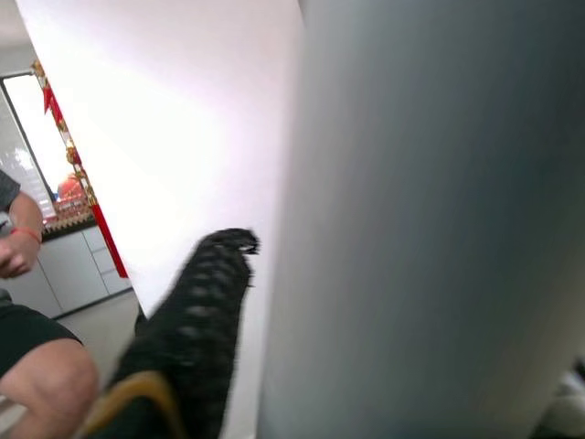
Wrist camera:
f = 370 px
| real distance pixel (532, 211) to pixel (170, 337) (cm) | 6 |
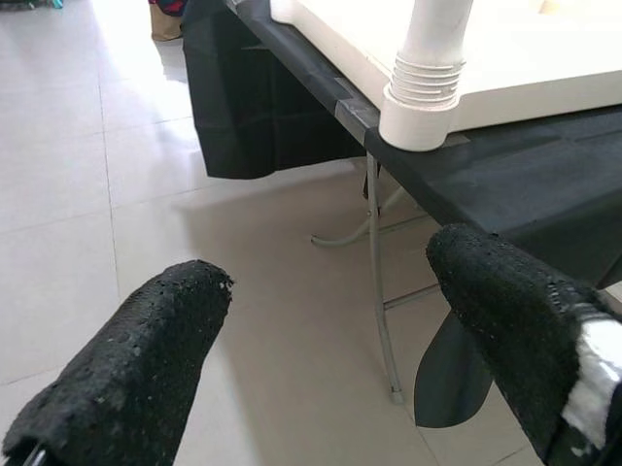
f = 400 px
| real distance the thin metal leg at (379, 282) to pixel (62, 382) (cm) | 87 |
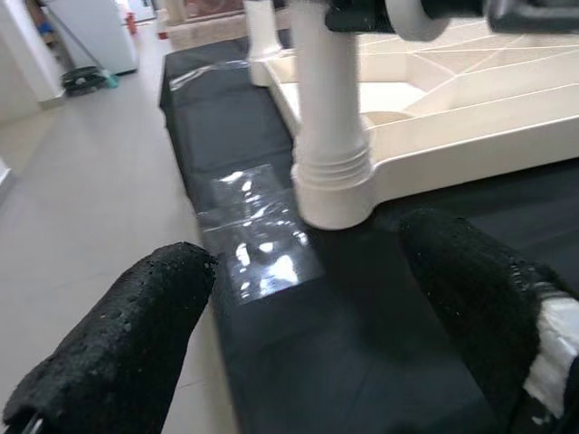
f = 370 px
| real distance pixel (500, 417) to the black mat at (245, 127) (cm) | 37 |
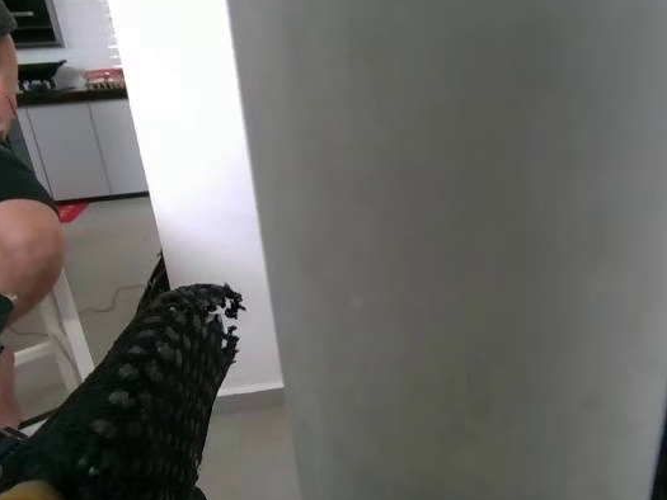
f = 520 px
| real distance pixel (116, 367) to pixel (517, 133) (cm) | 6 |
